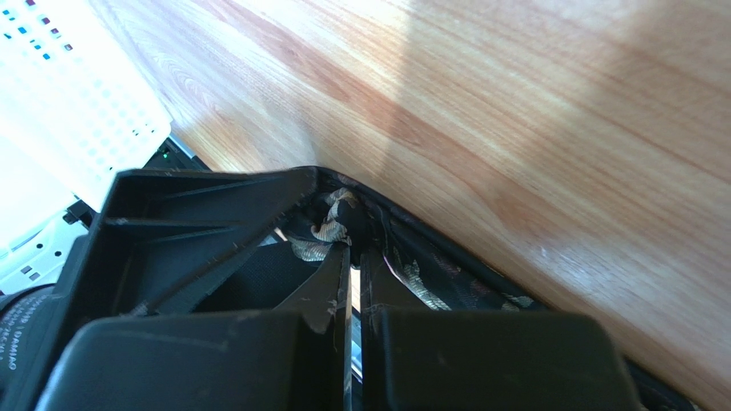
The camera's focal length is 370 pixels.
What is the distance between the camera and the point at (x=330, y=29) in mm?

Around 94 millimeters

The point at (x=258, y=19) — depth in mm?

Around 117 millimeters

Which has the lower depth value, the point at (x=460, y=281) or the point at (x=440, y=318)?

The point at (x=440, y=318)

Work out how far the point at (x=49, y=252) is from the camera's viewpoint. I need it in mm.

Around 405 millimeters

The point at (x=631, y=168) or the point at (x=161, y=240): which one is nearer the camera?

The point at (x=631, y=168)

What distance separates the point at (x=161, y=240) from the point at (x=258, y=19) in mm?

Around 89 millimeters

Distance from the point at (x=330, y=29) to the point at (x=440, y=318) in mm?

Around 83 millimeters

